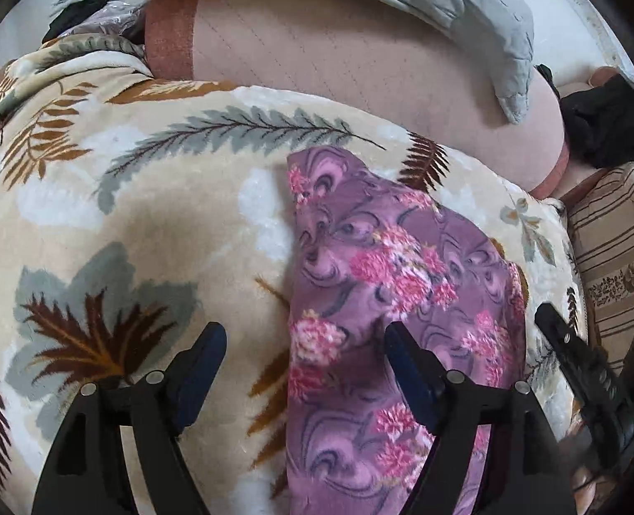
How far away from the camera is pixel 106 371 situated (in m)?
0.096

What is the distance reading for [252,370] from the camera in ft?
0.411

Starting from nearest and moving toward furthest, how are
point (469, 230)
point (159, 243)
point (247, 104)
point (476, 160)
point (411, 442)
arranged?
point (411, 442), point (159, 243), point (469, 230), point (247, 104), point (476, 160)

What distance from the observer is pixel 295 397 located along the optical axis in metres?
0.105

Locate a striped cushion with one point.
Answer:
[608,252]

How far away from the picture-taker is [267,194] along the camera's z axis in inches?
6.72

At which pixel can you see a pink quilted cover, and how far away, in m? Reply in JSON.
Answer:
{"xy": [338, 61], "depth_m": 0.229}

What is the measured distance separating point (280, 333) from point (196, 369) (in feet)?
0.218

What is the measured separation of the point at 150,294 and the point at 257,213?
85 millimetres

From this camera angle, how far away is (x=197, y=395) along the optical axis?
0.072m

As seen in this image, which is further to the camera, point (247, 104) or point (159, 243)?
point (247, 104)

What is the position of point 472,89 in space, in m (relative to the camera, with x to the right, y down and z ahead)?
(0.208, -0.219, 0.234)

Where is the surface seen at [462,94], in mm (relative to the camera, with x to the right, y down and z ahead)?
(194, -213, 244)

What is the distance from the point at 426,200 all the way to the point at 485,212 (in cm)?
16.6

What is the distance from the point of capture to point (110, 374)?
0.316 feet

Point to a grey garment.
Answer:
(492,40)

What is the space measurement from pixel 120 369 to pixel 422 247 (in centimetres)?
18.7

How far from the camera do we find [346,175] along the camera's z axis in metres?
0.141

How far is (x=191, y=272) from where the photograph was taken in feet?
0.445

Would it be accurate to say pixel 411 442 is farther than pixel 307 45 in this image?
No
